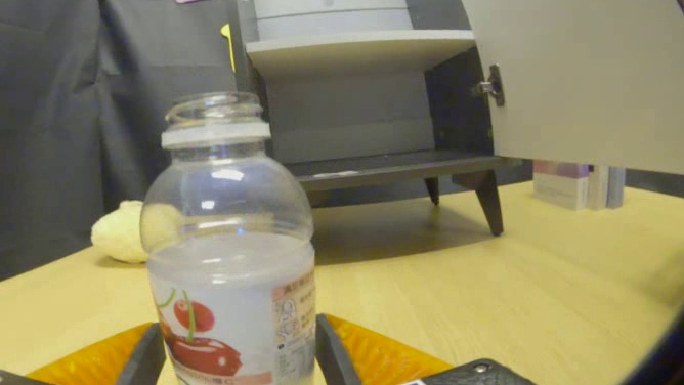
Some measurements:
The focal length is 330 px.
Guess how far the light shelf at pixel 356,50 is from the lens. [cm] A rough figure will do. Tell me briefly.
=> Maybe 44 cm.
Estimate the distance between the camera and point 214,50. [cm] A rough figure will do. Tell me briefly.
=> Estimated at 93 cm.
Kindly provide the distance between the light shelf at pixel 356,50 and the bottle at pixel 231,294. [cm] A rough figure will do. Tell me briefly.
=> 44 cm or so.
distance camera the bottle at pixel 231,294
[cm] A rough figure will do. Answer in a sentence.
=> That's 10 cm.
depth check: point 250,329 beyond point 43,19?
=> Nope.
